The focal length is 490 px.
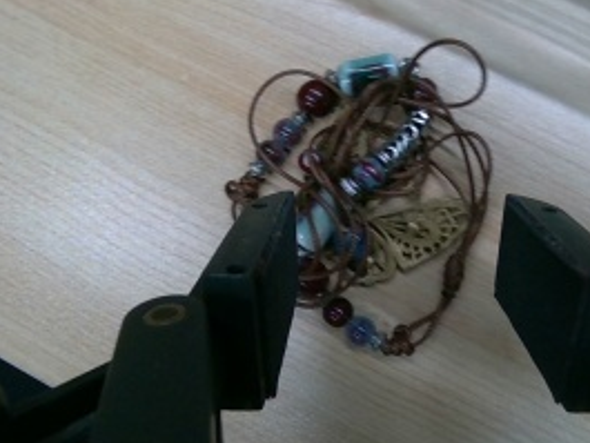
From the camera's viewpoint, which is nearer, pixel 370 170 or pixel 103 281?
pixel 370 170

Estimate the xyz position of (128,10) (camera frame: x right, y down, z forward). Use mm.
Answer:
(-47, -61, 145)

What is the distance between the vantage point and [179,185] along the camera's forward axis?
140 millimetres

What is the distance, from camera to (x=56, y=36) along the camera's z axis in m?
0.149

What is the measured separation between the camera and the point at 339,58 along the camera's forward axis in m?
0.132

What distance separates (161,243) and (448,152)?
83 millimetres

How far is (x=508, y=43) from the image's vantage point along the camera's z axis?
12.3cm

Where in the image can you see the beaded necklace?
[368,185]

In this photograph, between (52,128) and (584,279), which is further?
(52,128)

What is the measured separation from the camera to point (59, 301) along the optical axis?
147mm

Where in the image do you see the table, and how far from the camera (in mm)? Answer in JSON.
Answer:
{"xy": [56, 114], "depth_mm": 148}

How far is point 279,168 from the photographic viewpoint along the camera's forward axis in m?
0.131

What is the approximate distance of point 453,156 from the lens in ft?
0.408

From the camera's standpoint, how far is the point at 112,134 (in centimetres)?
14.5

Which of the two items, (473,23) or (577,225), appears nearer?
(577,225)

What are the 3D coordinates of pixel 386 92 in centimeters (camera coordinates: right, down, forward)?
(2.4, -3.4, 12.3)

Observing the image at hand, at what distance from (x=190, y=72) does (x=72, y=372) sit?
91 mm

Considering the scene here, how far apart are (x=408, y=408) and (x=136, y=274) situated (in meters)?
0.083

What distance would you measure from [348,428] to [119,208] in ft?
0.288
